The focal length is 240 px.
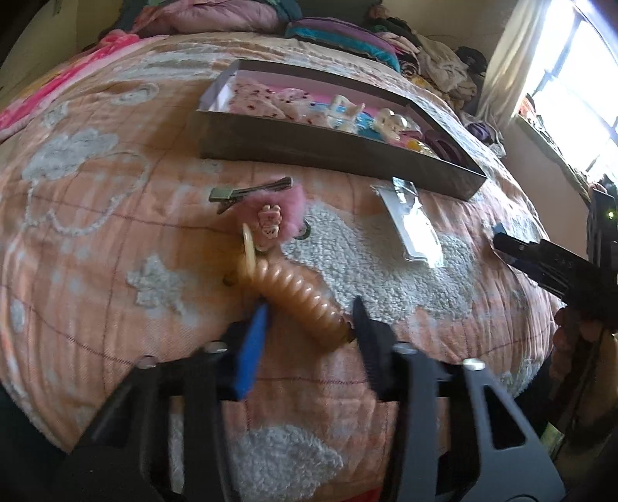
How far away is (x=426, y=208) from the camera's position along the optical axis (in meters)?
0.203

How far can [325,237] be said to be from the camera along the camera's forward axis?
0.151 metres

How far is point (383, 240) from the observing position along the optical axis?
166 mm

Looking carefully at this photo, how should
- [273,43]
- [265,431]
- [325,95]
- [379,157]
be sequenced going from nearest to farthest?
[265,431], [379,157], [325,95], [273,43]

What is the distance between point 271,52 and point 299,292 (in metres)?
0.624

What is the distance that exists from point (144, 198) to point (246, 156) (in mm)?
81

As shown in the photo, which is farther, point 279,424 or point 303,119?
point 303,119

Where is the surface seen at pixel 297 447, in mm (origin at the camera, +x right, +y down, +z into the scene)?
(-5, 101, 87)

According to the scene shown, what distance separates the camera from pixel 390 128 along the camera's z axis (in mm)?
237

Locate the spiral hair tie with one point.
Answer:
[301, 301]

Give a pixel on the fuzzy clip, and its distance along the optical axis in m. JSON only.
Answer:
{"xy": [274, 216], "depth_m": 0.113}

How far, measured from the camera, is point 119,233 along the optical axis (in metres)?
0.109

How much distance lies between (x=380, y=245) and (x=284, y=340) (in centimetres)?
9.4

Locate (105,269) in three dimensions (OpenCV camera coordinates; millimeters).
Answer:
(-114, 13, 97)

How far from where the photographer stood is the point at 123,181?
12.7cm

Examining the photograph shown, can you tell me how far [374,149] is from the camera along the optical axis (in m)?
0.172

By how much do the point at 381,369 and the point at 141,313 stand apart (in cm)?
11.3

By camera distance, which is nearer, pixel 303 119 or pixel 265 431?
pixel 265 431

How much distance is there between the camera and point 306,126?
15.1 cm
